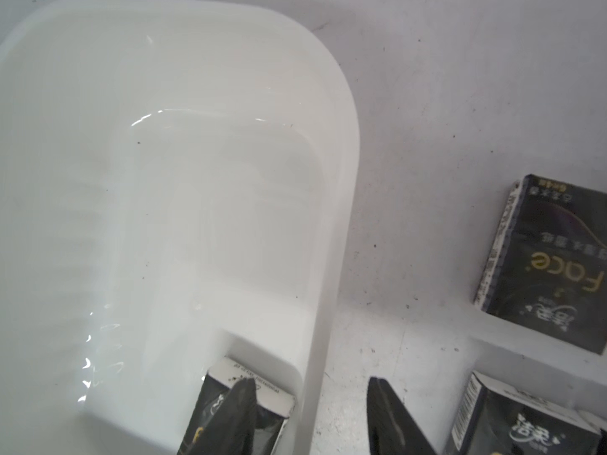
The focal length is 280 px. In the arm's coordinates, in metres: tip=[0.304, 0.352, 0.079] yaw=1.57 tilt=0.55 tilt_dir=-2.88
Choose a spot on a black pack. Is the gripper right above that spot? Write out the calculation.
Black pack: at (274, 411)
Going straight down, the gripper lands at: (331, 341)
Error right in the picture ≈ -0.027 m
Error up in the picture ≈ -0.028 m
Picture right, in the arm's axes = (cos(yaw), sin(yaw)) = (cos(1.57), sin(1.57)) = (0.001, 1.000)
Picture up, in the arm's axes = (-sin(yaw), cos(yaw)) = (-1.000, 0.001)
Move = error right × picture right + error up × picture up = -0.027 × (0.001, 1.000) + (-0.028) × (-1.000, 0.001) = (0.028, -0.027) m
New position = tip + move = (0.304, 0.352) + (0.028, -0.027) = (0.332, 0.325) m
Distance to move = √(0.028² + (-0.027)²) = 0.039 m
Lined up (within 0.02 m)? 0.039 ≥ 0.02, so no
